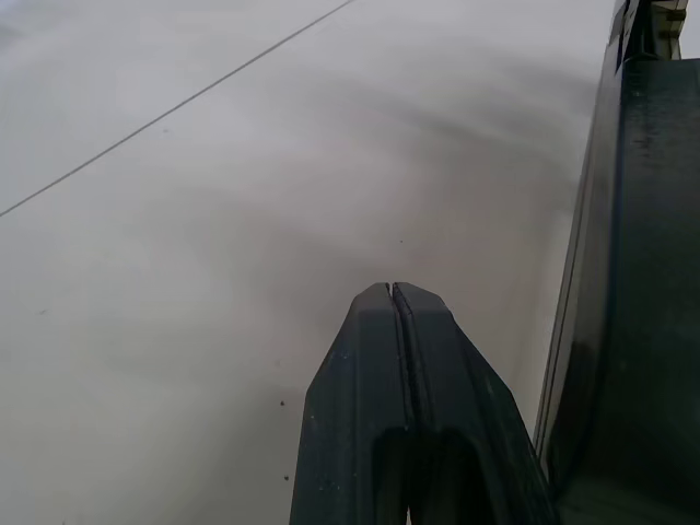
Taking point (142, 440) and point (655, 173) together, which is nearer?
point (655, 173)

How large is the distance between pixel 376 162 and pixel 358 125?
3.0 centimetres

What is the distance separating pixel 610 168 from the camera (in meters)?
0.08

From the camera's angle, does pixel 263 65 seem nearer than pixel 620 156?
No

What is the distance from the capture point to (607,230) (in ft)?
0.24

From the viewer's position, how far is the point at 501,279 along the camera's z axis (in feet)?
0.51

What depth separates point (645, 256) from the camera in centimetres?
6.9

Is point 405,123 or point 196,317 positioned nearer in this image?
point 196,317

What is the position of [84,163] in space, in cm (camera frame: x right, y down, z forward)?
(-11.0, -4.1, 17.7)

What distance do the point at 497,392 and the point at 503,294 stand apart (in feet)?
0.31

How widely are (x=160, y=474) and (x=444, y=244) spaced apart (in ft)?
0.39

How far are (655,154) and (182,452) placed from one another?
0.13m

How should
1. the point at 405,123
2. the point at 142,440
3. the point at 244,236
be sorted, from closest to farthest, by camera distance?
1. the point at 142,440
2. the point at 244,236
3. the point at 405,123

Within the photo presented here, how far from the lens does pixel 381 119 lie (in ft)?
0.71

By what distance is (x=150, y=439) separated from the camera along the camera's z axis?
0.11 m

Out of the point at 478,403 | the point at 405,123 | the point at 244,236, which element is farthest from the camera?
the point at 405,123

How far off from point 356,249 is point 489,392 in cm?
10.0

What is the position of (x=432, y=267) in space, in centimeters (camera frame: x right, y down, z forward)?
(3.0, 0.2, 15.8)

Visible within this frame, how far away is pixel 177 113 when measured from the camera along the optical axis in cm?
20.4

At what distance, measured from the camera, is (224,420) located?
0.12 metres

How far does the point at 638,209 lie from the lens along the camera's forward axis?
0.07 meters

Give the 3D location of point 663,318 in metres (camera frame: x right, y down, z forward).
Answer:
(0.047, 0.008, 0.064)

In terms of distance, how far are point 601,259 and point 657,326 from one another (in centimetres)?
1.4
